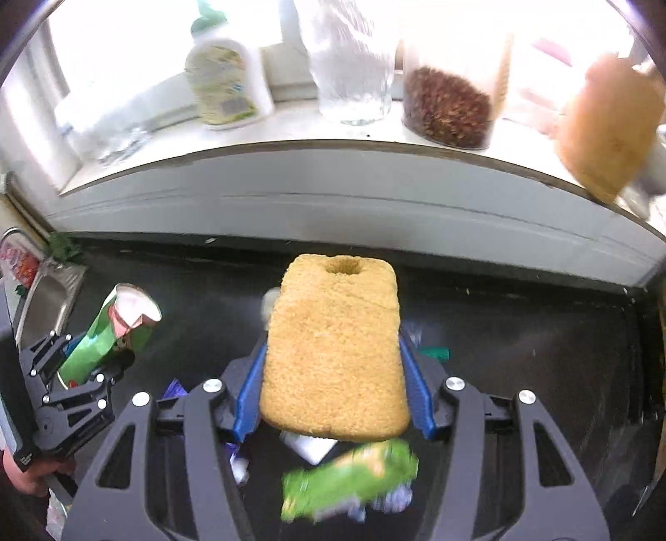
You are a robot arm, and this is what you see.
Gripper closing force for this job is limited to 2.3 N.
Operator: Check which of the yellow sponge at (x=333, y=346) and the surface at (x=454, y=81) is farther from the camera. Use a full sentence.
Robot: Measured from the camera, the farther of the yellow sponge at (x=333, y=346) and the surface at (x=454, y=81) is the surface at (x=454, y=81).
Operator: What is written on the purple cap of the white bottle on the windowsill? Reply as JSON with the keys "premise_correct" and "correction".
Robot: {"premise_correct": false, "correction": "The top of the white bottle is green, not purple."}
Operator: Camera-to-plastic bottle at (x=225, y=83) range? Use a full sentence.
Robot: The plastic bottle at (x=225, y=83) sits 161 mm from the camera.
Operator: Tell me how far into the scene the surface at (x=461, y=336) sits, measured from the camera. Use a full sentence.
Robot: The range from the camera to the surface at (x=461, y=336) is 262 mm.
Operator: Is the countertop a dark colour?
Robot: Yes, the countertop is black.
Operator: Tell me how far into the scene the surface at (x=375, y=457) sits, measured from the camera. Use a full sentence.
Robot: The image puts the surface at (x=375, y=457) at a depth of 175 mm.
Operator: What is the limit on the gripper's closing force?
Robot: 2.3 N
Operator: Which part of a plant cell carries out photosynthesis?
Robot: The chloroplast
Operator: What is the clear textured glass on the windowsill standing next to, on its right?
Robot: A jar of dark brown bits
